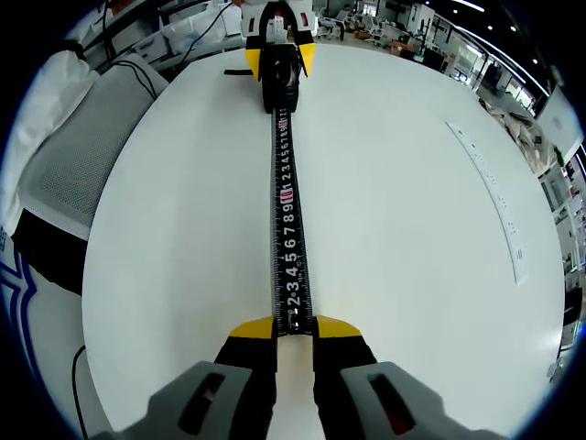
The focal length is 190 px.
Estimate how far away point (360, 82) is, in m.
0.264
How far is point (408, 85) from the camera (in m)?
0.286
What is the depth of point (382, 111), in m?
0.224
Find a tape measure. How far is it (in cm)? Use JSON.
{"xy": [294, 313], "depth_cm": 11.3}
